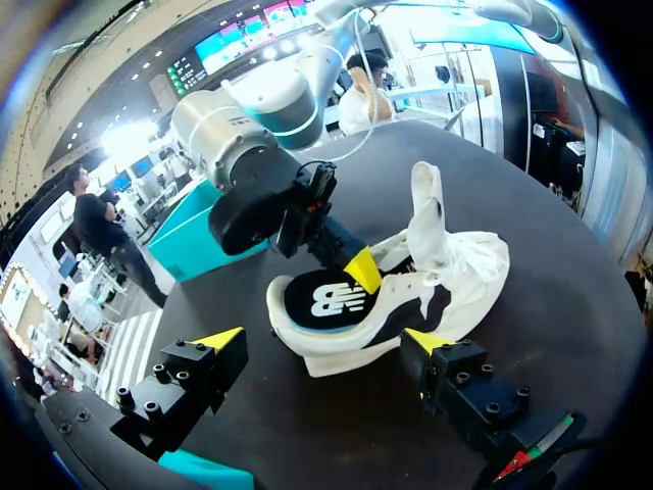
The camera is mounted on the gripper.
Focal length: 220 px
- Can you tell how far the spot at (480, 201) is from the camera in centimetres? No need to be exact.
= 32
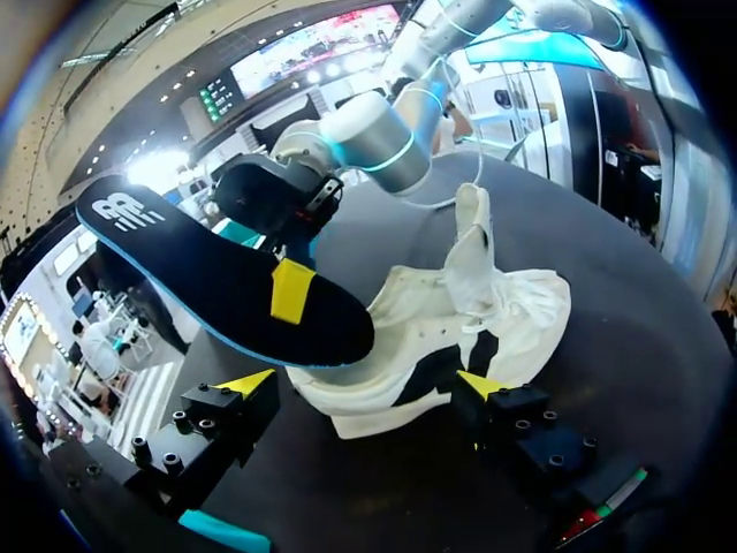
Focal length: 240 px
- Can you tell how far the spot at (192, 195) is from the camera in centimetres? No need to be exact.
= 479
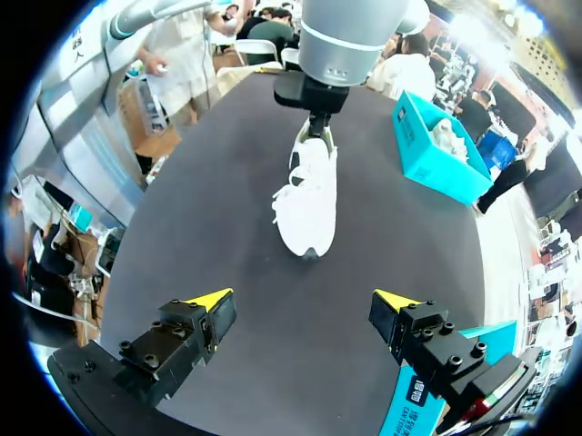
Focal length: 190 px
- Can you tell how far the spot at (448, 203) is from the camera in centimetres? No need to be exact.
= 47
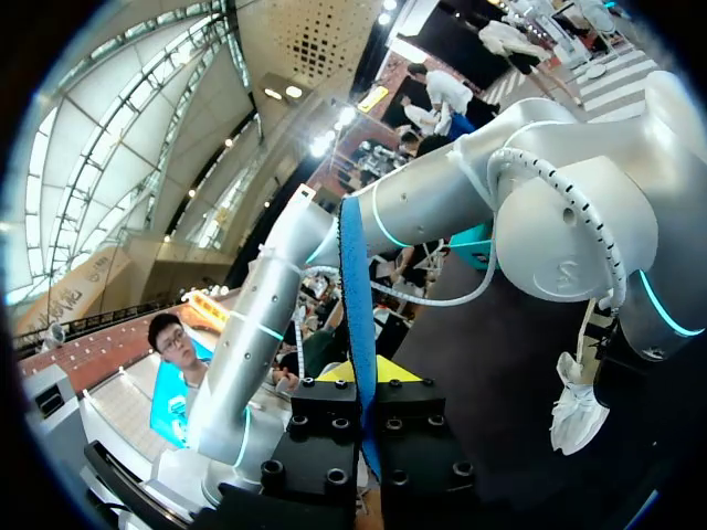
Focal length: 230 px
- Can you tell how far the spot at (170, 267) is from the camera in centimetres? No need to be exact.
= 444
